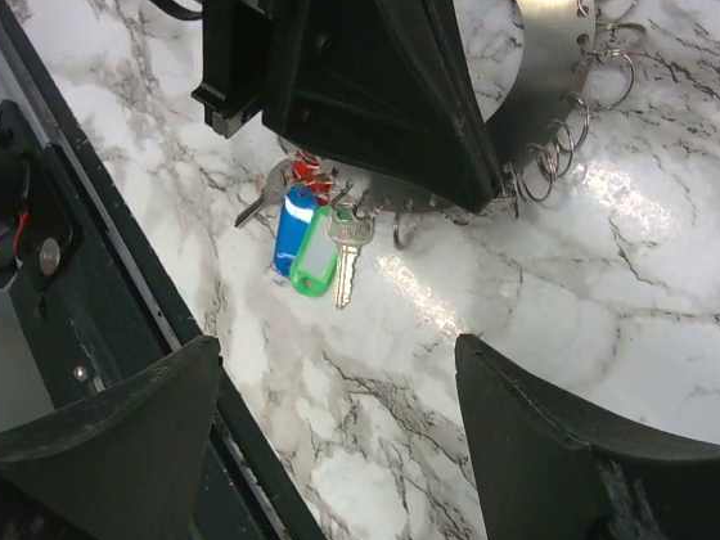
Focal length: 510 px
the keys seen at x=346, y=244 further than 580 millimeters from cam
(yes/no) No
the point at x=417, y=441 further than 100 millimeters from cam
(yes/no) Yes
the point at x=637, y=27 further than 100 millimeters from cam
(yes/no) Yes
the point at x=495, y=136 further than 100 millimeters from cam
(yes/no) Yes
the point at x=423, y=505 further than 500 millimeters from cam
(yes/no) No
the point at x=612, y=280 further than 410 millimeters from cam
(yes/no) No
